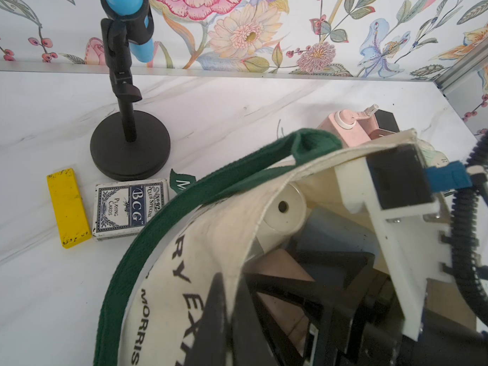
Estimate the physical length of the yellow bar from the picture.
9.2 centimeters
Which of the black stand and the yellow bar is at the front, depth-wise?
the yellow bar
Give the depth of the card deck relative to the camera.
30.2 centimeters
